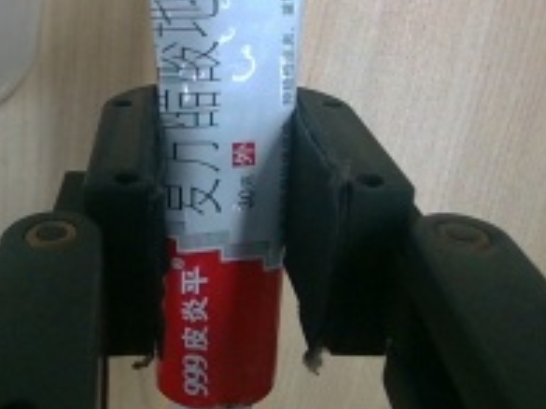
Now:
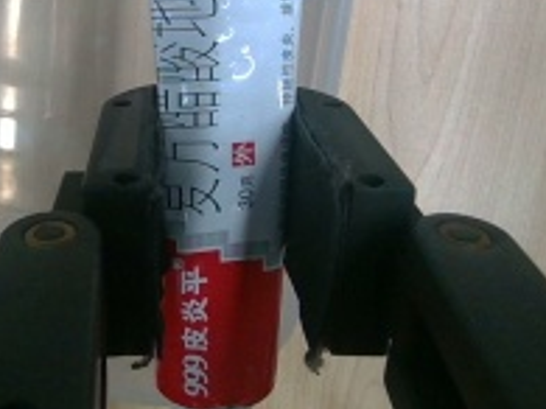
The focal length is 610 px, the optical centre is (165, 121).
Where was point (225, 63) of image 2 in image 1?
moved
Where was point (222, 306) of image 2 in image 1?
moved
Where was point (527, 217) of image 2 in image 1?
[355, 101]
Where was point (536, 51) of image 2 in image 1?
out of view
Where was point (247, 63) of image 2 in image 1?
moved
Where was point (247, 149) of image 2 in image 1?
moved
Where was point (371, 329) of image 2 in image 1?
on the gripper
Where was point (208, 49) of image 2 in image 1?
moved
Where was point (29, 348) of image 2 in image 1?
on the gripper
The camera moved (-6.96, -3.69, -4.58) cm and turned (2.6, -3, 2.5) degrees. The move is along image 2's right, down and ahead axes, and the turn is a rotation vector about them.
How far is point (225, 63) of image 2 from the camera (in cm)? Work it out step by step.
In image 1: it moved, so can't triangulate
Depth by eye ≈ 7.9 cm
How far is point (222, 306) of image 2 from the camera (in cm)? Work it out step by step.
In image 1: it moved, so can't triangulate
Depth by eye ≈ 8.5 cm
